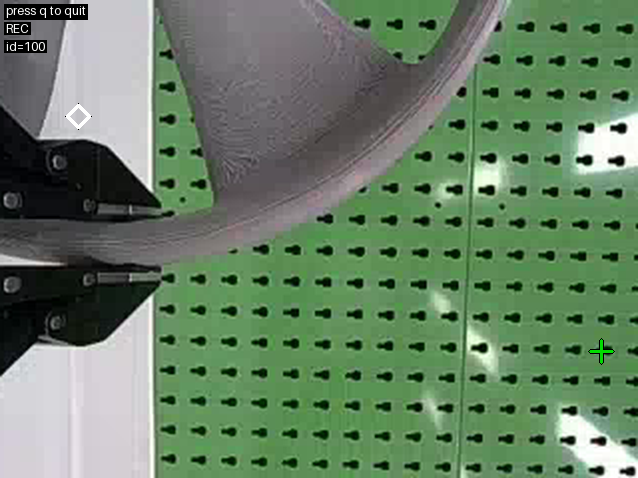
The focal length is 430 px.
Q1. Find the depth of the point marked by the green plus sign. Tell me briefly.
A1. Approximately 26.5 inches.

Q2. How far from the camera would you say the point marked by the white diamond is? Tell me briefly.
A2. Somewhere near 19.6 inches.

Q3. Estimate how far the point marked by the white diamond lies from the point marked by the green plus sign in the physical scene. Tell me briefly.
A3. It's about 32.1 inches.

